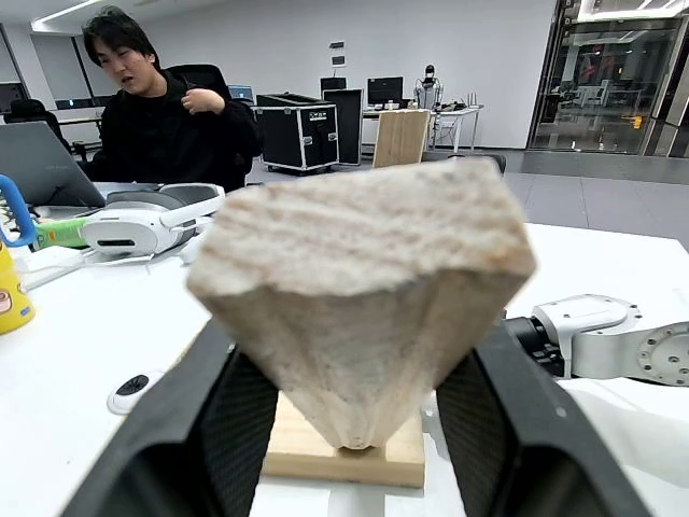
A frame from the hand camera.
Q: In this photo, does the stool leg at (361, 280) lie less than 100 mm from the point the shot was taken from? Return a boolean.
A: true
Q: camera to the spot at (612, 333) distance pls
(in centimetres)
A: 23.4
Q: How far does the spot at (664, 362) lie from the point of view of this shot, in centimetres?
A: 23.0
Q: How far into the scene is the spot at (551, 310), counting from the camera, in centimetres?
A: 26.3
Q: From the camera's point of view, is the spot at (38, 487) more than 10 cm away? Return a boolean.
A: true
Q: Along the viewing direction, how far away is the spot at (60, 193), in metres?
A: 0.863
